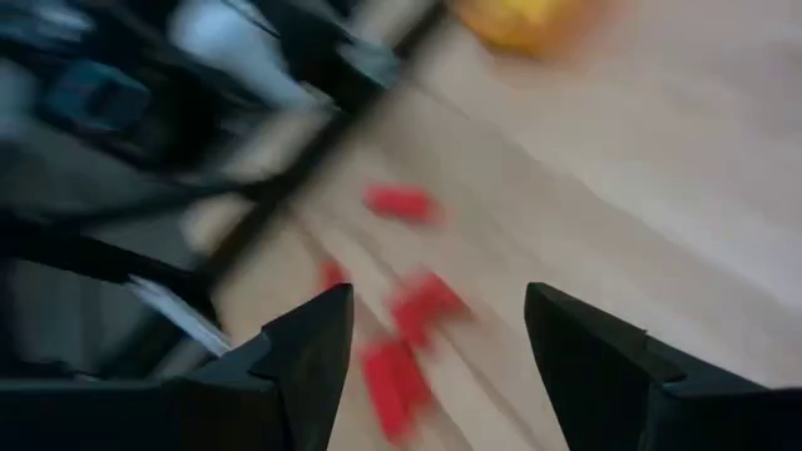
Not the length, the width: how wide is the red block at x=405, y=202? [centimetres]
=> approximately 3.6 cm
